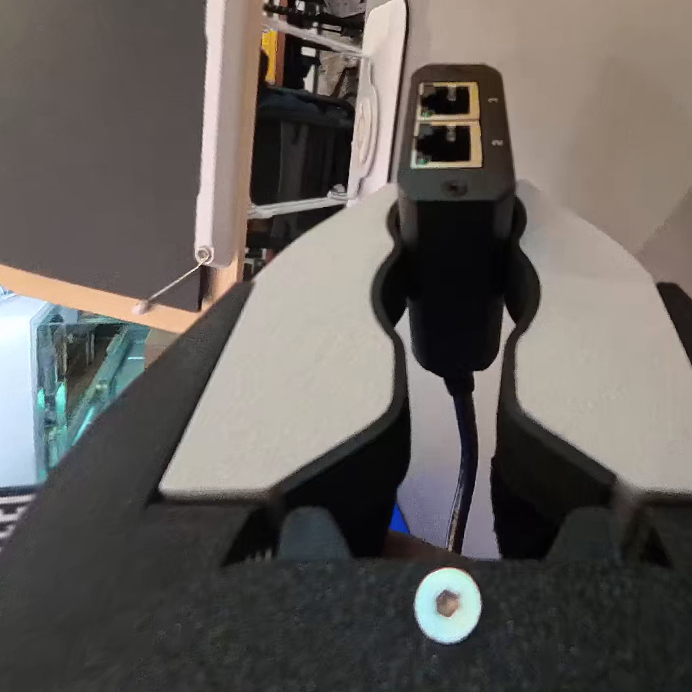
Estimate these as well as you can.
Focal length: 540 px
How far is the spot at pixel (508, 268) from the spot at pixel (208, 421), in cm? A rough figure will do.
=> Close to 6cm.
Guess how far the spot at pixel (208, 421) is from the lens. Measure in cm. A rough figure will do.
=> The depth is 8cm.
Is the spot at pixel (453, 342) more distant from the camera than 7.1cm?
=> yes
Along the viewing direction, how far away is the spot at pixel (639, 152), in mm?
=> I'd say 138mm.
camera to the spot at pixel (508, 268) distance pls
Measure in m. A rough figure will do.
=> It's 0.10m away.
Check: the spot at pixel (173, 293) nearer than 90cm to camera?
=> yes
